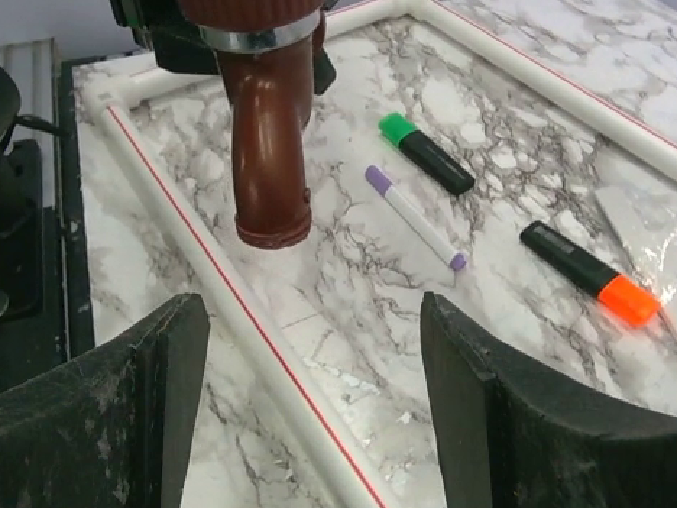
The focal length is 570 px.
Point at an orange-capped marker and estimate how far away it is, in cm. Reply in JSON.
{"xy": [585, 275], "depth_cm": 40.4}
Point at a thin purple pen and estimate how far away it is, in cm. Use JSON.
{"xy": [415, 217], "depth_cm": 44.8}
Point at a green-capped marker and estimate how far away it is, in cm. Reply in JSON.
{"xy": [427, 154], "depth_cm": 49.1}
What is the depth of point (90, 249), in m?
0.439
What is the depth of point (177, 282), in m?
0.418
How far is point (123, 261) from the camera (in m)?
0.431
